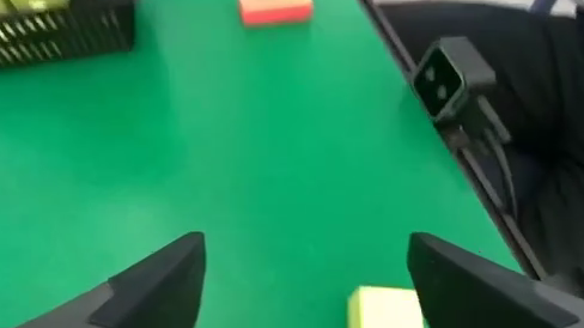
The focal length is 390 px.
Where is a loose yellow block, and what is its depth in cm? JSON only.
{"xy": [385, 322], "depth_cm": 20.2}
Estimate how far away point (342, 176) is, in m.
0.28
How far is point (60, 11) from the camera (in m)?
0.27
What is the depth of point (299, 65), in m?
0.34
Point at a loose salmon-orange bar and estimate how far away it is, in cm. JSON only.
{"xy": [277, 2], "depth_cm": 34.8}
